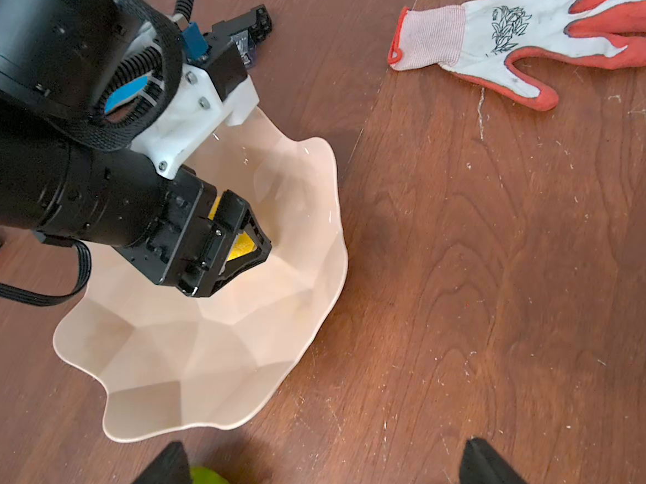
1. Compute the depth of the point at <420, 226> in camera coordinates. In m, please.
0.302 metres
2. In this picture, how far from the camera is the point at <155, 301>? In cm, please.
33.7 centimetres
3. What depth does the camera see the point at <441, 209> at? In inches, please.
11.9 inches
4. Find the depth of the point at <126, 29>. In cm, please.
15.8 centimetres
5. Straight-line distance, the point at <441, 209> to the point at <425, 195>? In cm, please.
1.9 centimetres
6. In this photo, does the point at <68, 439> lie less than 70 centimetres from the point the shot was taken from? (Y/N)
Y
